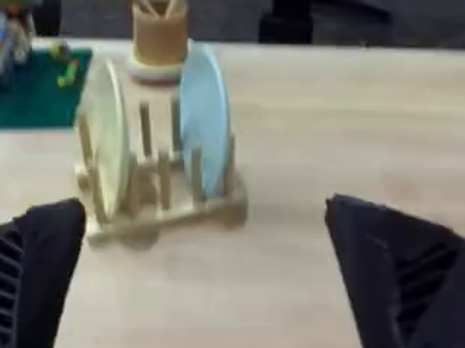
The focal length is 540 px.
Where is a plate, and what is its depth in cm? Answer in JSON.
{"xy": [203, 92], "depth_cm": 40.0}
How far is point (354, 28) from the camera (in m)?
2.579
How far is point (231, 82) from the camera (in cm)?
59.1
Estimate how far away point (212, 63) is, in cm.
37.7
